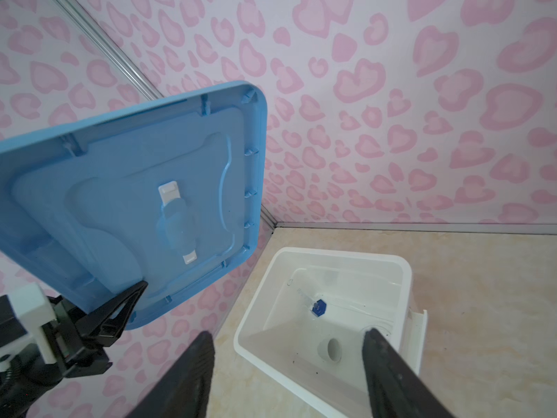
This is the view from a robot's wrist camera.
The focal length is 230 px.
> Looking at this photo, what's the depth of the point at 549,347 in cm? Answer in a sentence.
I'd estimate 32.6 cm.
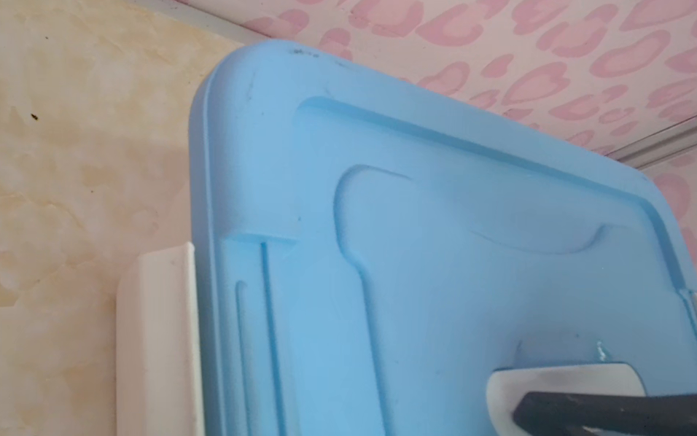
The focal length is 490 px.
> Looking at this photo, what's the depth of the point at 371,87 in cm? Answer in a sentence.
I'd estimate 19.2 cm.
